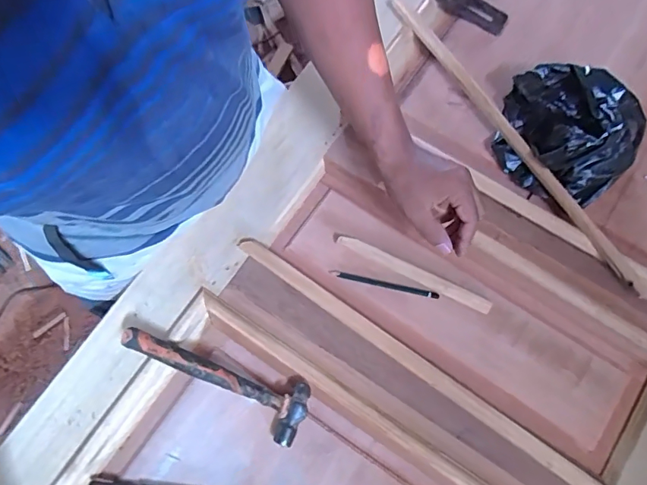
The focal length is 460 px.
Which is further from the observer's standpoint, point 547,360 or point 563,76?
point 563,76

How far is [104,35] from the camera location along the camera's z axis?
265 millimetres

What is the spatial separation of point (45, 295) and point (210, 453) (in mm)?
1230

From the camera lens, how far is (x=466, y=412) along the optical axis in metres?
0.57

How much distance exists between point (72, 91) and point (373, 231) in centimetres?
46.9

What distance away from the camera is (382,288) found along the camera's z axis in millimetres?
655

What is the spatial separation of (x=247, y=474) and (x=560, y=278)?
503 millimetres

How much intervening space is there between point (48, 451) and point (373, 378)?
1.388 ft

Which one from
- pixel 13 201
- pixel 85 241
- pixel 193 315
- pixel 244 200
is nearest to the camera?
pixel 13 201

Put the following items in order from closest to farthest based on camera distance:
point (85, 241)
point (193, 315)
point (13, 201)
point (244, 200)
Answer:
point (13, 201), point (85, 241), point (193, 315), point (244, 200)

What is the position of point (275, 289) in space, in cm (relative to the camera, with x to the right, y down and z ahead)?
(-6.7, 6.9, 63.5)

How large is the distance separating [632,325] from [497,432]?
0.761 feet

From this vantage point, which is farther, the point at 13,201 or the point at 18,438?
the point at 18,438

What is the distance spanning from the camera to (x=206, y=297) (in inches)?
24.17

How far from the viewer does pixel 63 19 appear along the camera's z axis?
0.24 metres

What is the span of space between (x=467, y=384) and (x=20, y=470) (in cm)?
57.5

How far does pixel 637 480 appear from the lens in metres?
0.55

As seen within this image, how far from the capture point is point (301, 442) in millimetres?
573

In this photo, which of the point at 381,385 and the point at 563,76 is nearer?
the point at 381,385

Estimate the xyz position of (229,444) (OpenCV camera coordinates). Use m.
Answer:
(-0.122, 0.265, 0.573)

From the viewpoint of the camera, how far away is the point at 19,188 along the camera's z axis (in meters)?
0.30

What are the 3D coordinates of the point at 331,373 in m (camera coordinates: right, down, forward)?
(0.010, 0.175, 0.595)

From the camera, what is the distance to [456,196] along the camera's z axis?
546 millimetres
